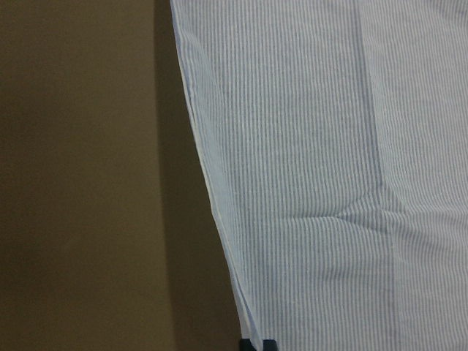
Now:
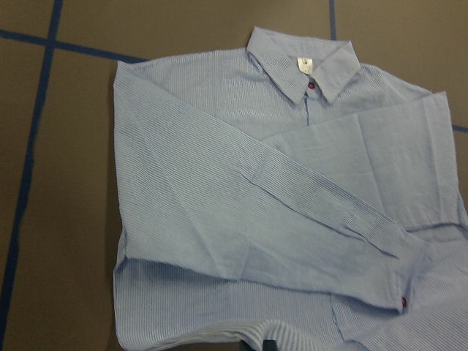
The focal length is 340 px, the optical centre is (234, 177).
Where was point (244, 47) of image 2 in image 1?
out of view
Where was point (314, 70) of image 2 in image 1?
out of view
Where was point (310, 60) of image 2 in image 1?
out of view
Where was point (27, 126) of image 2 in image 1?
out of view
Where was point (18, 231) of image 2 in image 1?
out of view
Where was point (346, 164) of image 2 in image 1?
out of view
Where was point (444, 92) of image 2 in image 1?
out of view
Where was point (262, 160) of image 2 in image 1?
out of view
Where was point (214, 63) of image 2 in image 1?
out of view
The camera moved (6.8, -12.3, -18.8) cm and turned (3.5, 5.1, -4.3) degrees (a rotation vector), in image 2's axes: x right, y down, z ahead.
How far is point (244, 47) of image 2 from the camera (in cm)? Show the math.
Match in image 1: out of view, so can't triangulate
Estimated depth ~ 49.0 cm
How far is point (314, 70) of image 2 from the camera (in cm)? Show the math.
Match in image 1: out of view, so can't triangulate
Estimated depth ~ 51.8 cm
